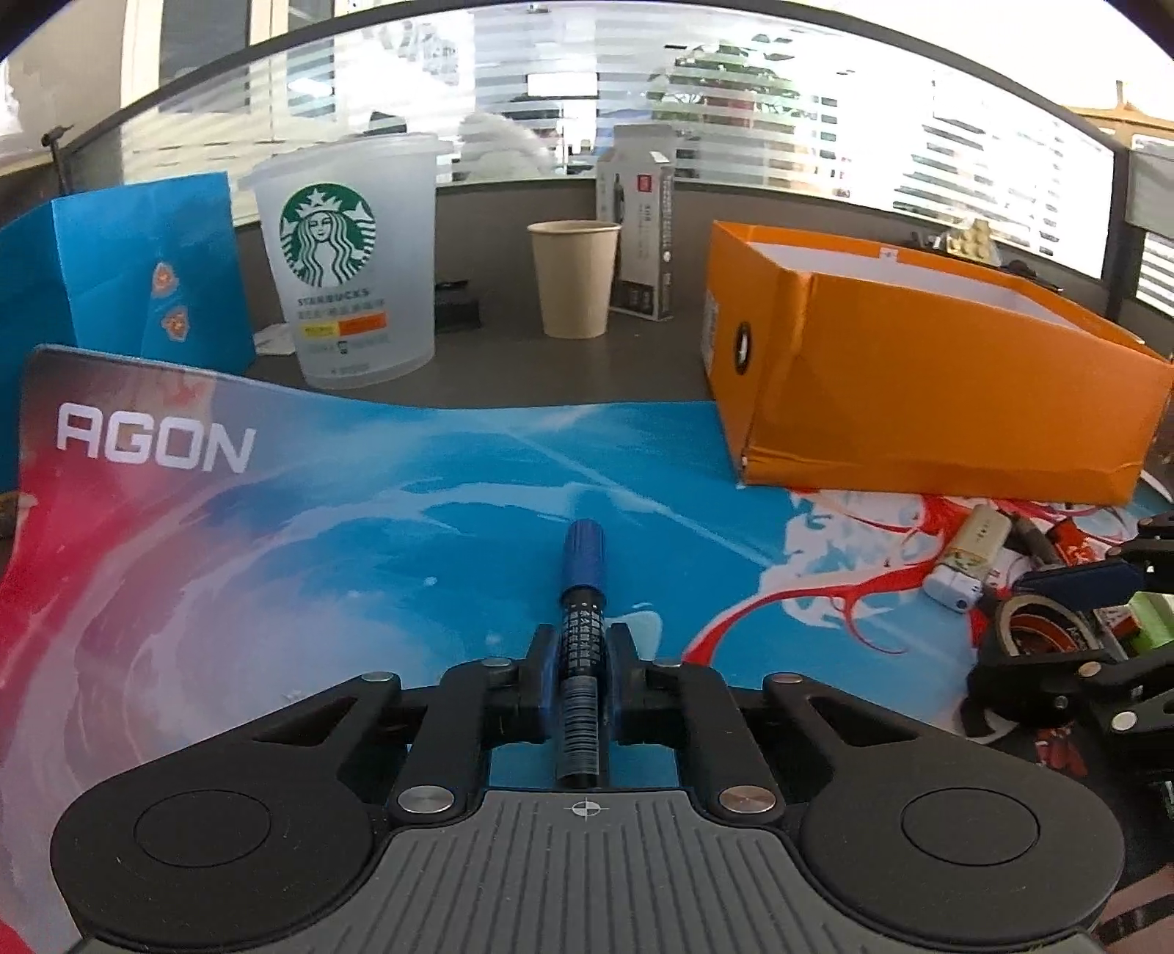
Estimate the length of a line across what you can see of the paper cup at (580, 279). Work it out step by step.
Actual size: about 6.2 cm
Edge pixels: (536, 279), (613, 279)
Size in pixels = 613 - 536 = 77 px
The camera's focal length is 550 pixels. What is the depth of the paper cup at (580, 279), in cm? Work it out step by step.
Depth = focal length * actual size / size in pixels = 550 * 6.2 / 77 = 44.3 cm
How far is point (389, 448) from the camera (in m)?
0.283
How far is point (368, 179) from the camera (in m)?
0.283
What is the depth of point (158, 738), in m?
0.131
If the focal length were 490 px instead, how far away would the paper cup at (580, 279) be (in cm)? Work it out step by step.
Depth = focal length * actual size / size in pixels = 490 * 6.2 / 77 = 39.5 cm
